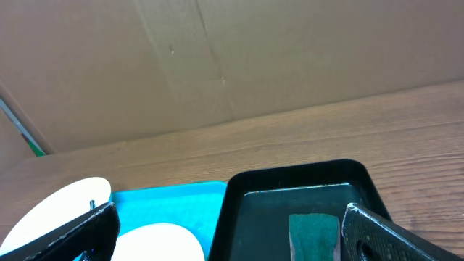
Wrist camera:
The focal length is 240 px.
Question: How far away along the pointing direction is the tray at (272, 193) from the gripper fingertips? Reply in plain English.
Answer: Something like 8.4 in.

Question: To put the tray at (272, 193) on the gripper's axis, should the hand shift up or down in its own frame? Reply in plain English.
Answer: It's down in the gripper's frame.

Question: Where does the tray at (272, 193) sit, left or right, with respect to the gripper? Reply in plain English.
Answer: Confirmed: right.

